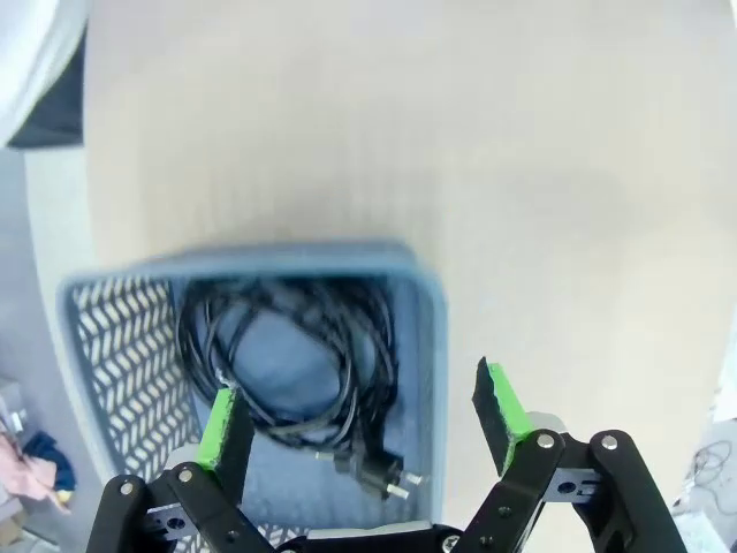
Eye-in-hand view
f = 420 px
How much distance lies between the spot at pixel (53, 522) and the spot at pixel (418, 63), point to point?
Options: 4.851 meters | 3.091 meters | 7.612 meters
3.091 meters

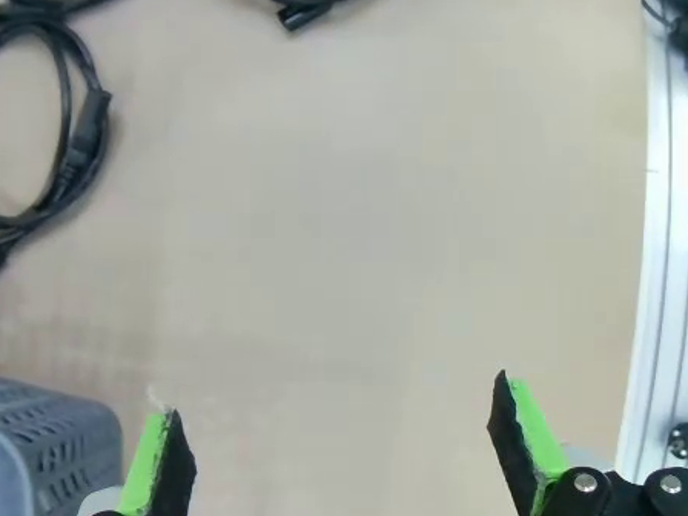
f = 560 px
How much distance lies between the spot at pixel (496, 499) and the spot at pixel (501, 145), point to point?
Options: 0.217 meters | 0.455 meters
0.217 meters

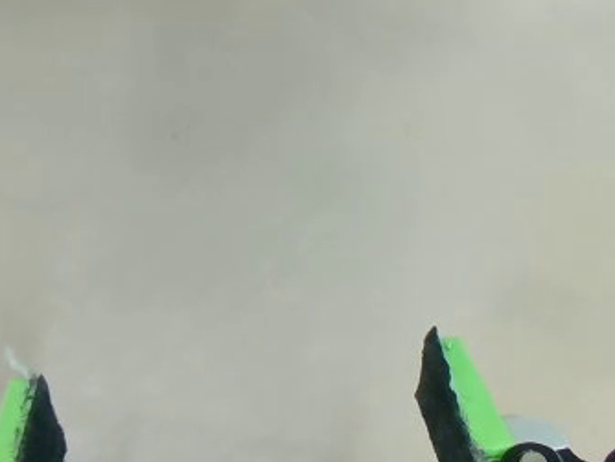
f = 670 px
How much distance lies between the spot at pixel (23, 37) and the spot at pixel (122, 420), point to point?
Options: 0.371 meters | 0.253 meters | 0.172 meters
0.172 meters

